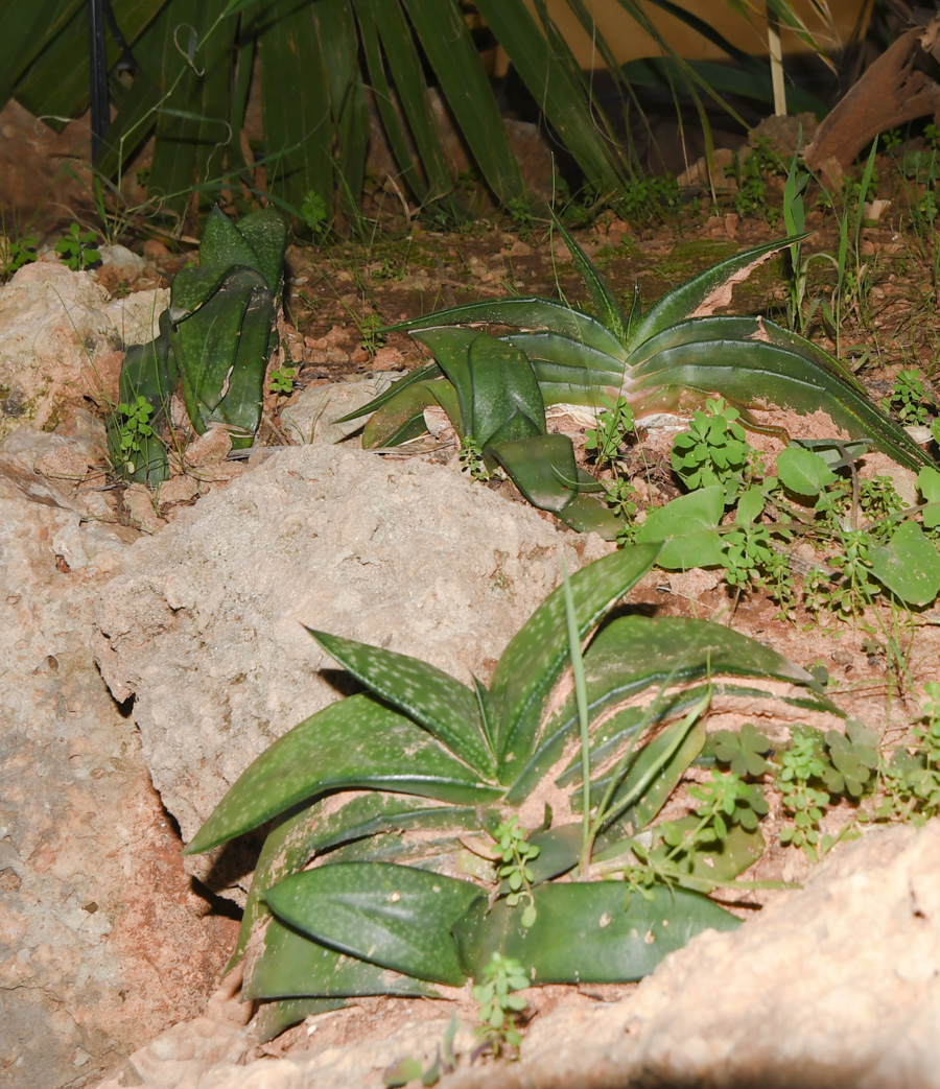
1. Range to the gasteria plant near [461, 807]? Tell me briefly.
Somewhere near 829mm.
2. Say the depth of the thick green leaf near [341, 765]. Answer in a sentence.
I'd estimate 813mm.
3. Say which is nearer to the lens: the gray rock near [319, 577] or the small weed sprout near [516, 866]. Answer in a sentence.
The small weed sprout is closer to the camera.
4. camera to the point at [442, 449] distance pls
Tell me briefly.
Close to 1147mm.
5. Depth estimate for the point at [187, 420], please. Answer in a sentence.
The depth is 1250mm.
